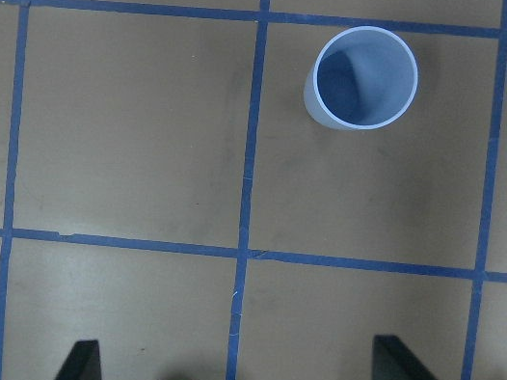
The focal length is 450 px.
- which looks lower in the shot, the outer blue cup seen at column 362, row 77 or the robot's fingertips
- The robot's fingertips.
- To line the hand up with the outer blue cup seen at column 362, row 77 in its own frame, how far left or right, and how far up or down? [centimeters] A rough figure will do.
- Right: 14 centimeters and up: 14 centimeters.
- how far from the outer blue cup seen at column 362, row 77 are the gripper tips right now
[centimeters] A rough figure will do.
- Roughly 34 centimeters.
